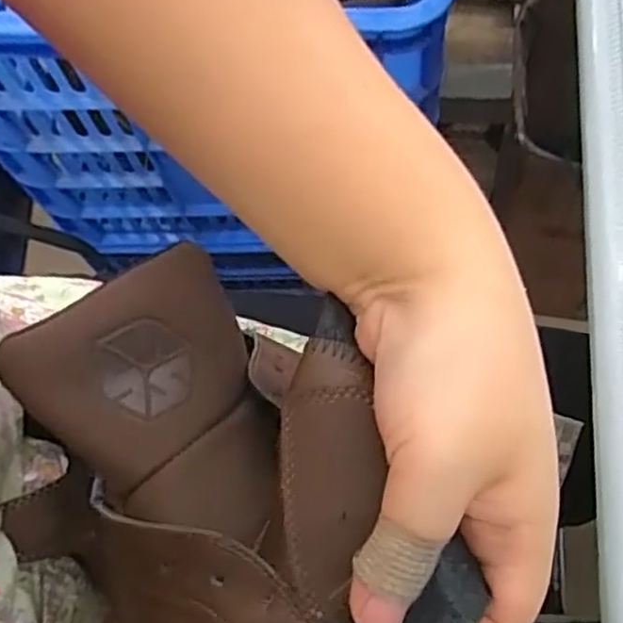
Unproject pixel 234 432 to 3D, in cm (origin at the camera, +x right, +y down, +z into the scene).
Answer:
(-2.8, 4.7, 26.8)

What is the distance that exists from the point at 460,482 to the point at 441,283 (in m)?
0.056

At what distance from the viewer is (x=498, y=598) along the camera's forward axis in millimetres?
198

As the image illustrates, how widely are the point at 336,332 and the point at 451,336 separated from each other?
50 mm

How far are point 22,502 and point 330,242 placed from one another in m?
0.192

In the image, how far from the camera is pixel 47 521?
31.2 cm

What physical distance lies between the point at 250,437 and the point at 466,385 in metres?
0.111

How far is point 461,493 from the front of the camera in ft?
0.605

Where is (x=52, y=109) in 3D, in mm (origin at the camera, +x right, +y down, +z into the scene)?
(-193, -149, 612)

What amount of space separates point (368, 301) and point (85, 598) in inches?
8.07

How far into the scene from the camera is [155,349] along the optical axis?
0.853ft

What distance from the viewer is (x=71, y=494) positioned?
0.316 metres

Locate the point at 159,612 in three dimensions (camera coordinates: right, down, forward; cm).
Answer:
(-5.0, 10.2, 23.4)

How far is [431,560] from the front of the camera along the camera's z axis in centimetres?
19.0

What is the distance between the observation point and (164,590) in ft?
0.761

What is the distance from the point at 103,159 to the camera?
2.219 feet

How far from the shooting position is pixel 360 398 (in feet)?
0.732

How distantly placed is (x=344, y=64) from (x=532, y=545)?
0.502 ft
